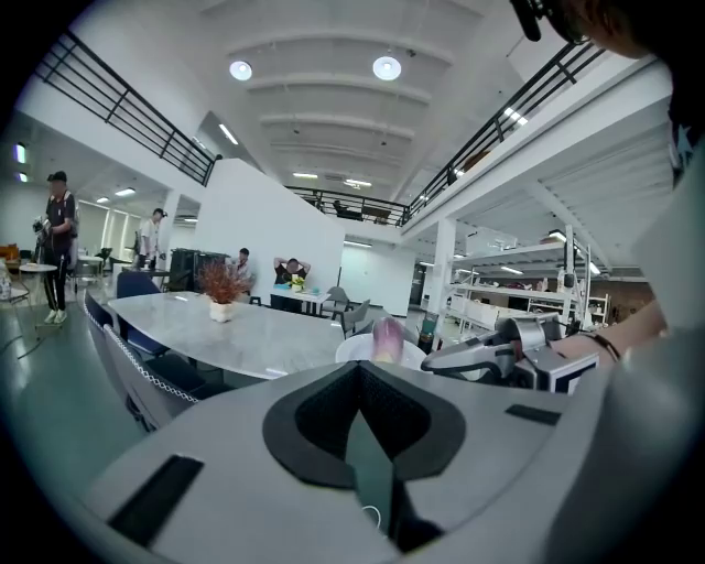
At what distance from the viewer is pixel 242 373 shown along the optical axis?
12.95 inches

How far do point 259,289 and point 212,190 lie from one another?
2.651 meters

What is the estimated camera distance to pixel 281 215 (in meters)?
3.038

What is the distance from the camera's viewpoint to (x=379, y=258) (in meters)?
5.165

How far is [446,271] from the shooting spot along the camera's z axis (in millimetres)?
2442

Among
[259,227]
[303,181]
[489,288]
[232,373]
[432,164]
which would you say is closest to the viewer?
[232,373]

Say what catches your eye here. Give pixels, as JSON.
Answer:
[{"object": "eggplant", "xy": [388, 338]}]

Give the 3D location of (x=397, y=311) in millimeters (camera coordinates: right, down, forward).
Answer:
(1393, 974, 5213)

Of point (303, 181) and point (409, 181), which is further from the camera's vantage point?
point (303, 181)

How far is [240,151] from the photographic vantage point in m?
3.745

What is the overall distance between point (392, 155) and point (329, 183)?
8.910ft

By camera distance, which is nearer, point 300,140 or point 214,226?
point 214,226

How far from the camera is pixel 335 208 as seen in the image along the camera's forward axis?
15.200 ft

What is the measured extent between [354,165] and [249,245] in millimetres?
4879

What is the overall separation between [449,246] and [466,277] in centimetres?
61.5

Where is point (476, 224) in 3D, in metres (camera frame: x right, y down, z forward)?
(2.461, -1.147, 2.805)

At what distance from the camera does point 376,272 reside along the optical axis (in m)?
5.153

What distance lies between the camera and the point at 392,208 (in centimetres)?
466.9
